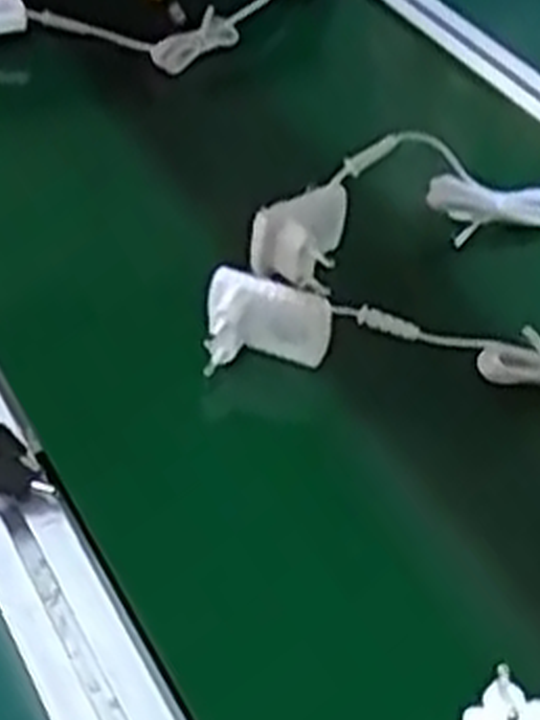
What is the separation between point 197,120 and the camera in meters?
1.036

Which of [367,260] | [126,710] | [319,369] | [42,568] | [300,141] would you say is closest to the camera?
[126,710]

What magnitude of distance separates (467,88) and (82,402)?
1.723 feet

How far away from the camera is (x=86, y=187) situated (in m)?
1.039

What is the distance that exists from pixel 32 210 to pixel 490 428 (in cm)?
57.5

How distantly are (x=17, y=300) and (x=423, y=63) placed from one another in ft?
1.495

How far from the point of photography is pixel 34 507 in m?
0.485

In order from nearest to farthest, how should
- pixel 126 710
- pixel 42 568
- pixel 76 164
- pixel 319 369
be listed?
pixel 126 710
pixel 42 568
pixel 319 369
pixel 76 164

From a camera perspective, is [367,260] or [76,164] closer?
[367,260]

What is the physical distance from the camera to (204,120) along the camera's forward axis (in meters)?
1.038

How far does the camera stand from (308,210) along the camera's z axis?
2.104ft

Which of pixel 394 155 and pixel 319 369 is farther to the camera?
pixel 394 155

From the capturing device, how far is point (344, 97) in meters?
1.139

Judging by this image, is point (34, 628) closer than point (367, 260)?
Yes

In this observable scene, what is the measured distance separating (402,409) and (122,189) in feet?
1.780

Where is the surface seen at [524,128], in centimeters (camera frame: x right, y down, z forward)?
(27.3, -24.6, 128.1)

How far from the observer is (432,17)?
1012mm

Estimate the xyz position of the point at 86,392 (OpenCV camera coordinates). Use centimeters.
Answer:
(-20.2, 3.7, 129.7)

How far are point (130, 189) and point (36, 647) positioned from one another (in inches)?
27.18

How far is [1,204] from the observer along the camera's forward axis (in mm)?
1013

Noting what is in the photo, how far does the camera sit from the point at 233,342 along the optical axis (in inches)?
22.36

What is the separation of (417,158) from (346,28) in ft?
1.412

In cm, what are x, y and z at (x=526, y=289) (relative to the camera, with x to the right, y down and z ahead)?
(14.3, -3.9, 65.9)
